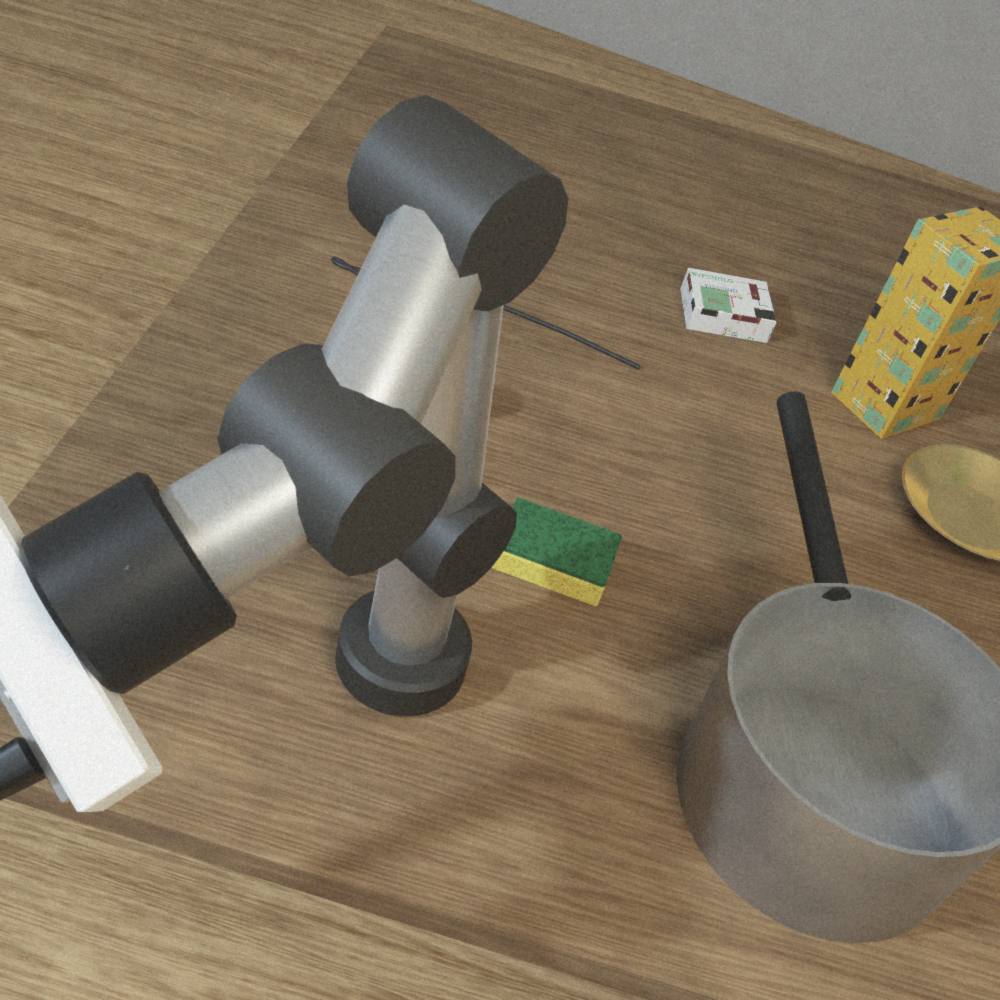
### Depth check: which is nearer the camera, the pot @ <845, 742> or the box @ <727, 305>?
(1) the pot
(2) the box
1

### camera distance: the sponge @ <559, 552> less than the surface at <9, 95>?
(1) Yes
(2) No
1

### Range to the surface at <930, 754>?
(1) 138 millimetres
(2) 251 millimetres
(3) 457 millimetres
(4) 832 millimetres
4

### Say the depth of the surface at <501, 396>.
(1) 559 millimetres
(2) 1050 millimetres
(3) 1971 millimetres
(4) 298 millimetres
2

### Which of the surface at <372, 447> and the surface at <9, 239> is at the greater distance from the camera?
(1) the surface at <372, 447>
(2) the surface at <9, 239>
2

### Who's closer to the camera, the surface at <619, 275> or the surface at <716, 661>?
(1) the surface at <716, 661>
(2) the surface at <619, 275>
1

